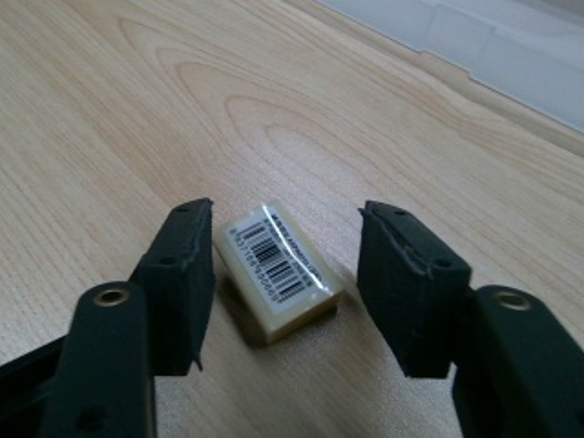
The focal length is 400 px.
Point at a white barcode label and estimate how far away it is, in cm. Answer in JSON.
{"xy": [280, 267], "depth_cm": 10.4}
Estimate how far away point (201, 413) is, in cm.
9.5
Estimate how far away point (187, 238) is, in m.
0.078
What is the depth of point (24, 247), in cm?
12.2
